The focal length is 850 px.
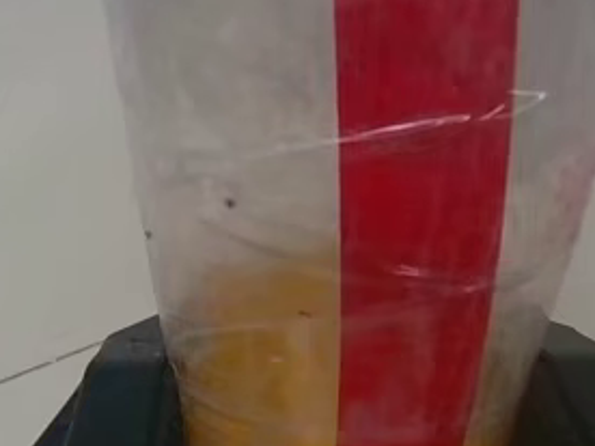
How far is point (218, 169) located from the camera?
64mm

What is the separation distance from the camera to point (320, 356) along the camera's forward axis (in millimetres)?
68

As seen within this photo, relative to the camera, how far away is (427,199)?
63mm

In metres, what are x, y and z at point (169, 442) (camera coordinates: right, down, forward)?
(-0.010, 0.018, 0.067)

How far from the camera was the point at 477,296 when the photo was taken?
67 millimetres

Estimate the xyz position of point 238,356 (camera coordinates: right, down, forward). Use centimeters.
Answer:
(-0.5, 1.1, 6.9)

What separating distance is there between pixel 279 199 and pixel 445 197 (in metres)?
0.012

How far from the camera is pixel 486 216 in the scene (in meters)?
0.064

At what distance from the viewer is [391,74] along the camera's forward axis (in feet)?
0.201

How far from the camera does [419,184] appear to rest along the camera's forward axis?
0.063 m

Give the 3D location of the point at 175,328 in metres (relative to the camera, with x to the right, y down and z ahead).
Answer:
(-0.010, 0.009, 0.072)

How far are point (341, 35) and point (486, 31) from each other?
0.034 ft

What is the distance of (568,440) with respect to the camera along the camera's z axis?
0.217 feet

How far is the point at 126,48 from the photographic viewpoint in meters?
0.066

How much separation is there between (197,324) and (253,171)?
15mm

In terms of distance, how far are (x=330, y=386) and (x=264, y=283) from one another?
11 mm
